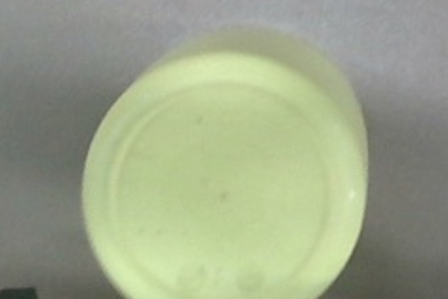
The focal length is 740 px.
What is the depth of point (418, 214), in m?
0.23
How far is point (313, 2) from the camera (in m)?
0.23
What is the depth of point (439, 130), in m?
0.23
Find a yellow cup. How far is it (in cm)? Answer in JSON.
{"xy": [224, 179], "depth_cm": 14.5}
